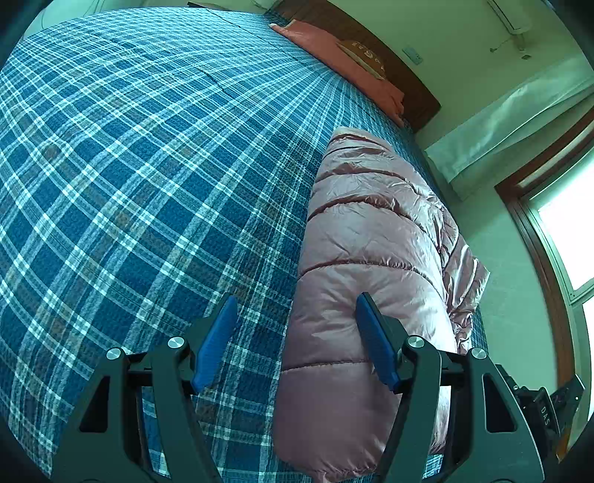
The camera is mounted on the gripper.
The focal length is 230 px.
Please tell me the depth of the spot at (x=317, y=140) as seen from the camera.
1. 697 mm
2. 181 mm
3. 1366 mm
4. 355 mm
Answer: 4.
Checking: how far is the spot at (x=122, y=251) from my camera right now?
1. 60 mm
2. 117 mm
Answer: 2.
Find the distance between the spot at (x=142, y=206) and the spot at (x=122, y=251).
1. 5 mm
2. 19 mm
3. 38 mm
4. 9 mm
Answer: 3.
